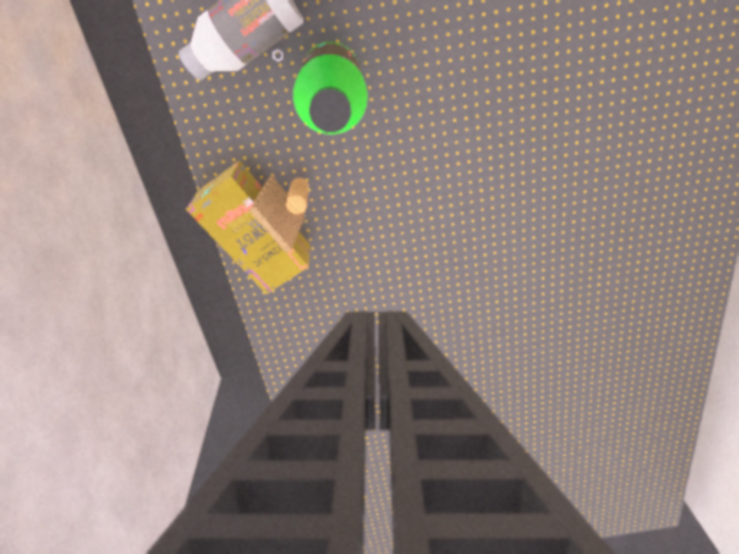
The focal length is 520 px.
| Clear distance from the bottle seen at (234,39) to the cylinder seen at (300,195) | 12.4cm |
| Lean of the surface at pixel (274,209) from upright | 11 deg |
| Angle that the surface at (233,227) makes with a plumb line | 90 deg |
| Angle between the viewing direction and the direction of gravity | 30 deg |
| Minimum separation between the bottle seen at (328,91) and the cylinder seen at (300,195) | 8.4cm |
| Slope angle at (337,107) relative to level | 0 deg |
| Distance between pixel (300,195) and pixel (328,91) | 17.8cm |
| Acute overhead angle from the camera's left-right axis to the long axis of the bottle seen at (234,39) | 32 deg |
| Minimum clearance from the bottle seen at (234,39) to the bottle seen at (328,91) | 2.4cm |
